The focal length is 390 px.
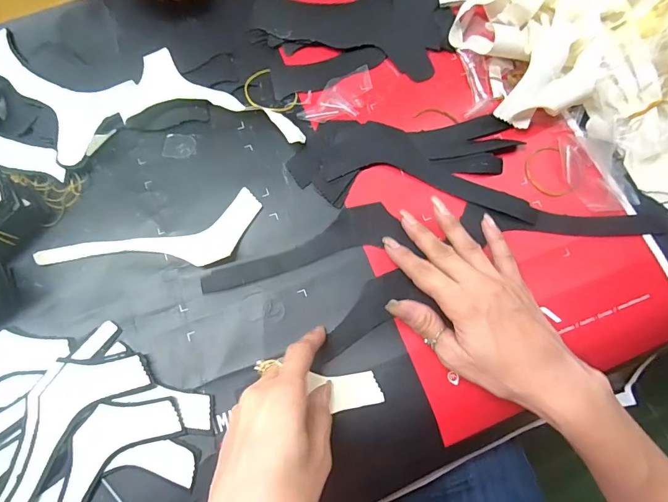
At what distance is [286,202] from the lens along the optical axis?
34.0cm

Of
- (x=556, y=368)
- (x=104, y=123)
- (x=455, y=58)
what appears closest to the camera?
(x=556, y=368)

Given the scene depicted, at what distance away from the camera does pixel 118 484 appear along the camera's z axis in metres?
0.28

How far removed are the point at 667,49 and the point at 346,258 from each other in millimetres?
319

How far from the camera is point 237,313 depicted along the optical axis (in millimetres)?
315

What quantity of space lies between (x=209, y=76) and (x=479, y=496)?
19.44 inches

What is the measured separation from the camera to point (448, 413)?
11.87 inches

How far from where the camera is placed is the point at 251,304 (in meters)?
0.32

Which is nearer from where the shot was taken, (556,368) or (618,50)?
(556,368)

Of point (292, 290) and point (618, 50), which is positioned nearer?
point (292, 290)

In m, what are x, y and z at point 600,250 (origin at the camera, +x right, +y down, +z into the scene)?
(0.223, -0.001, 0.337)

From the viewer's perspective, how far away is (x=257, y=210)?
336 millimetres

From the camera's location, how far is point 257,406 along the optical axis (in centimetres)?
23.4

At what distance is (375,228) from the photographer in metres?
0.34

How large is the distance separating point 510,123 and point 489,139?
2.1cm

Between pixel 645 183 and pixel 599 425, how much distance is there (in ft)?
0.73

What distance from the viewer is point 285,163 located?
0.35 meters

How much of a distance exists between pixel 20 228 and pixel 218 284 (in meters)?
0.17

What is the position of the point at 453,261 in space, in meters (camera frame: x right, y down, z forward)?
(0.091, 0.008, 0.304)

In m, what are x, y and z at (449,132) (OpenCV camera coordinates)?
(0.106, -0.109, 0.365)

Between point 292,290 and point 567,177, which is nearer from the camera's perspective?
point 292,290

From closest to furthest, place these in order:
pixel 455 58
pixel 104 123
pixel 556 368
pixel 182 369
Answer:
1. pixel 556 368
2. pixel 182 369
3. pixel 104 123
4. pixel 455 58

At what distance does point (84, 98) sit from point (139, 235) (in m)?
0.14
